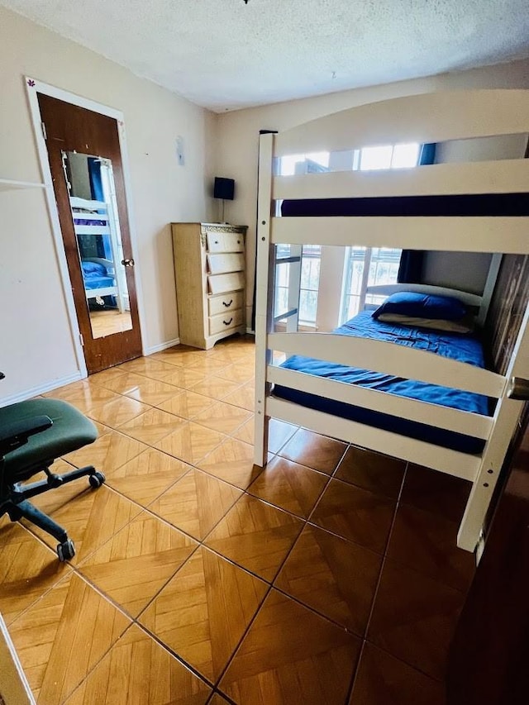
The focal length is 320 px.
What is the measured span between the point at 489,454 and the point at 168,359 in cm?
282

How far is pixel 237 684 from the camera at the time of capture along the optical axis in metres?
0.92

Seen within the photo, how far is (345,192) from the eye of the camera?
1.19m

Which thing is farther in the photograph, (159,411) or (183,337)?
(183,337)

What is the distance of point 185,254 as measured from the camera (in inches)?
134

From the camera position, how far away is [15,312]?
2.30 metres

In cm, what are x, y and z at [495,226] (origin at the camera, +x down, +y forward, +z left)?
(-39, 99, -71)

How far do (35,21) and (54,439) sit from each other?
8.90ft

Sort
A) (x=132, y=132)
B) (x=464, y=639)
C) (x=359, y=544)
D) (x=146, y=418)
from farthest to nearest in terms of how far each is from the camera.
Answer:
(x=132, y=132) > (x=146, y=418) > (x=359, y=544) > (x=464, y=639)

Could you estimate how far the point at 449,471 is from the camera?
4.15ft

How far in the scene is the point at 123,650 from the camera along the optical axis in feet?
3.24

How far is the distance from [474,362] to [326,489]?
1.05m

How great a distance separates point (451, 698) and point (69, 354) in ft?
9.66

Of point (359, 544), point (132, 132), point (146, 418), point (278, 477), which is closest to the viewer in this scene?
point (359, 544)

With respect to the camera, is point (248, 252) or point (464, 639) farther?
point (248, 252)

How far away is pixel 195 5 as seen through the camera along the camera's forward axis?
1.91 m

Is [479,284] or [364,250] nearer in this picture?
[479,284]

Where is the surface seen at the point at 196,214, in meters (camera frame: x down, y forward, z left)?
(-1.62, 3.78, 0.80)

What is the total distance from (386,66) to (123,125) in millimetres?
2236

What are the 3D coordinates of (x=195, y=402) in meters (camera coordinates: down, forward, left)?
(0.38, 2.48, 0.53)

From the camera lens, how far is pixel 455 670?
824mm

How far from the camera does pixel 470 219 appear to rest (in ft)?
3.33

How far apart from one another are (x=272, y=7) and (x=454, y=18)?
1126mm
